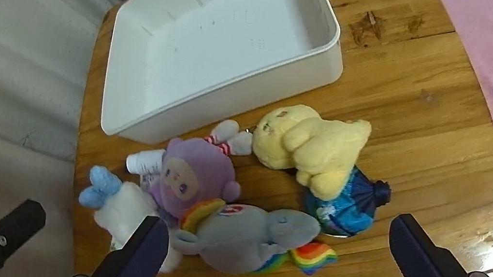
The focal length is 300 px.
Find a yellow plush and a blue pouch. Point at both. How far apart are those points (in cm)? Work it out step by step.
Yellow plush: at (293, 135), depth ≈ 24.5 cm
Blue pouch: at (343, 216), depth ≈ 24.7 cm
Gap in the image plane ≈ 8.2 cm
Depth gap = 24.7 − 24.5 = 0.2 cm
Distance = √(gap in the image plane² + depth gap²) = √(8.2² + 0.2²) = 8.2 cm
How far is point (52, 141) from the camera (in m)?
0.526
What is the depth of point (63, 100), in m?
0.490
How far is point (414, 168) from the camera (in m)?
0.272
